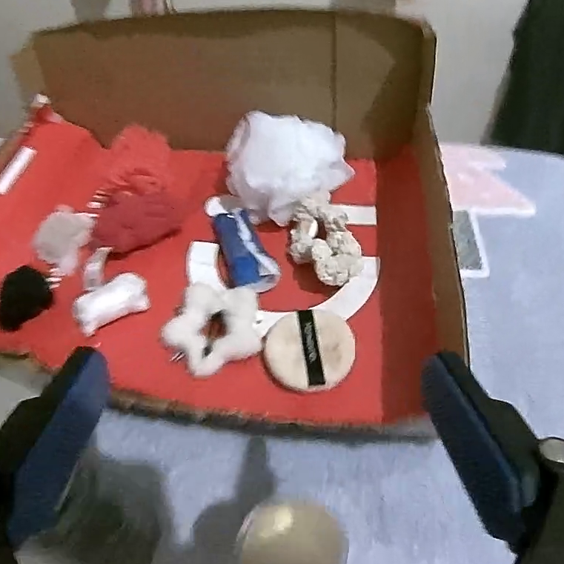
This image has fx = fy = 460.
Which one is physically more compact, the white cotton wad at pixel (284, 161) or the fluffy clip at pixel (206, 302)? fluffy clip
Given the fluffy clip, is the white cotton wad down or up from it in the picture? up
